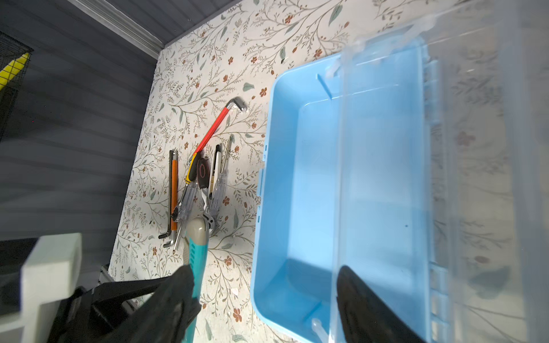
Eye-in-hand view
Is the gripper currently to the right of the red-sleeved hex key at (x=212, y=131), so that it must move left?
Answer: Yes.
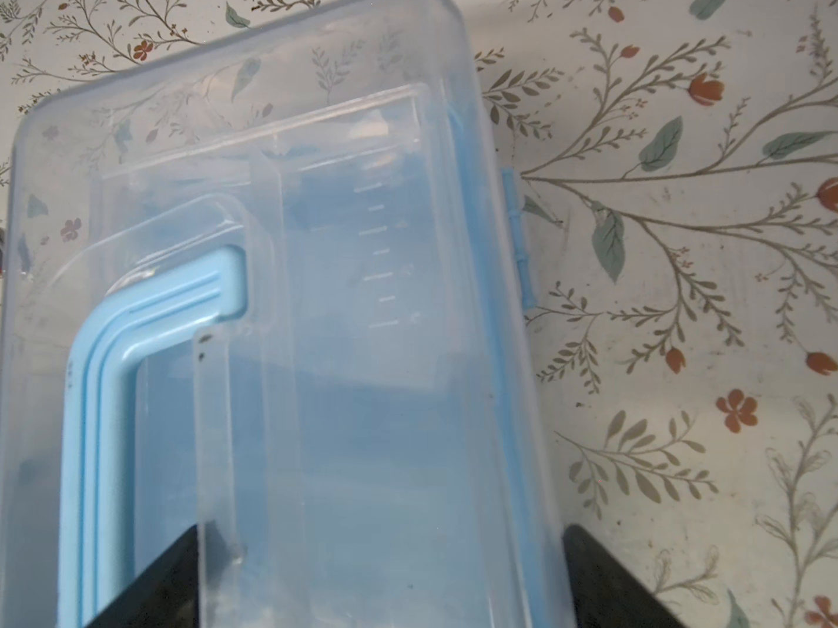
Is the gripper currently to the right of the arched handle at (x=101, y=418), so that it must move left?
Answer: Yes.
